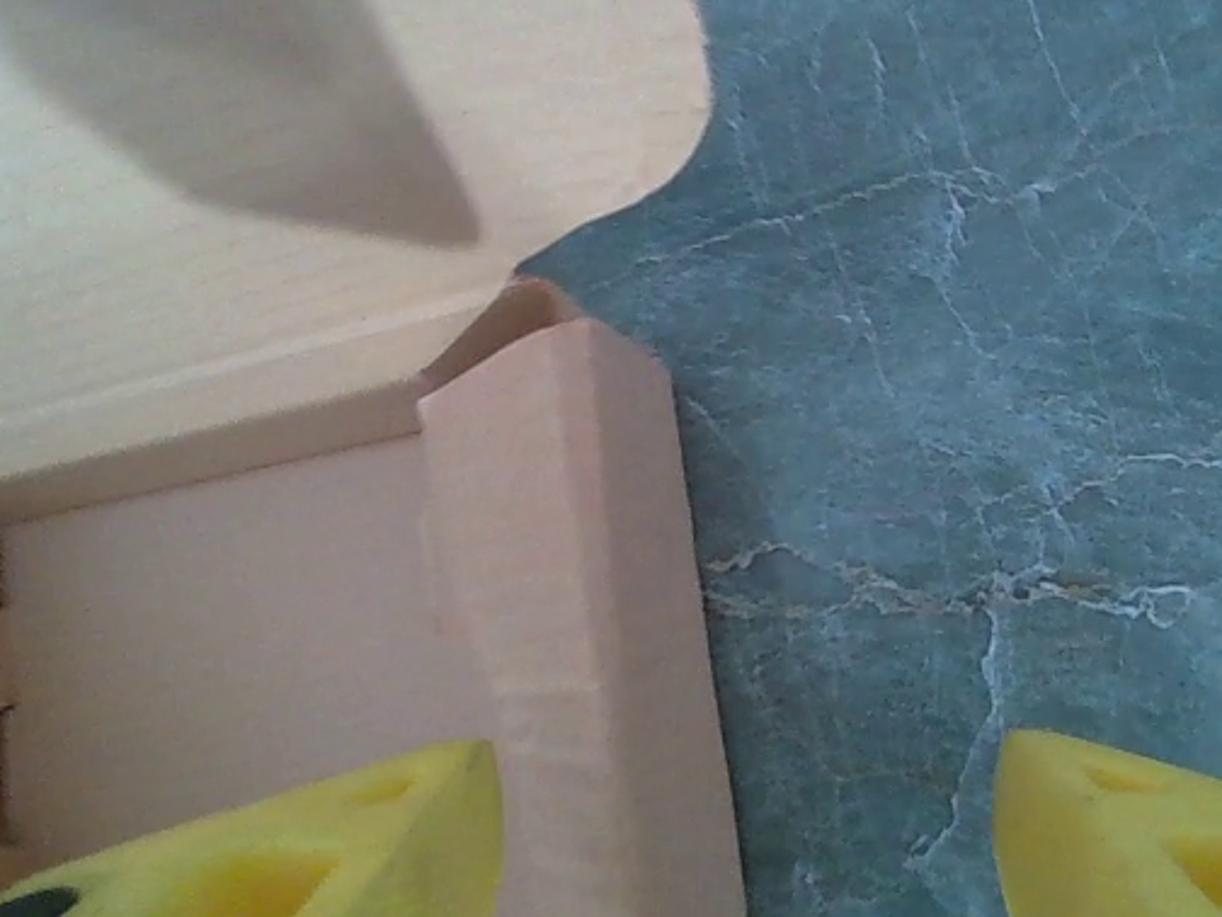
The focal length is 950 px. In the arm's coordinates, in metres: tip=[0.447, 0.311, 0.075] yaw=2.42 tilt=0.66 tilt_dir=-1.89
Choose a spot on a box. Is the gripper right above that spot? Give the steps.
Box: pixel (204, 646)
Going straight down, the gripper lands at: (844, 700)
Offset right in the picture ~ -0.120 m
Offset up in the picture ~ 0.005 m
Picture right, in the arm's axes = (cos(yaw), sin(yaw)) = (cos(2.42), sin(2.42)) = (-0.751, 0.661)
Picture up, in the arm's axes = (-sin(yaw), cos(yaw)) = (-0.661, -0.751)
Move = offset right * picture right + offset up * picture up = -0.120 * (-0.751, 0.661) + 0.005 * (-0.661, -0.751) = (0.087, -0.083) m
Goal = tip + move = (0.447, 0.311) + (0.087, -0.083) = (0.534, 0.228) m
Length of the move = sqrt(0.087**2 + (-0.083)**2) = 0.120 m
Lined up (within 0.02 m)? 0.120 >= 0.02, so no
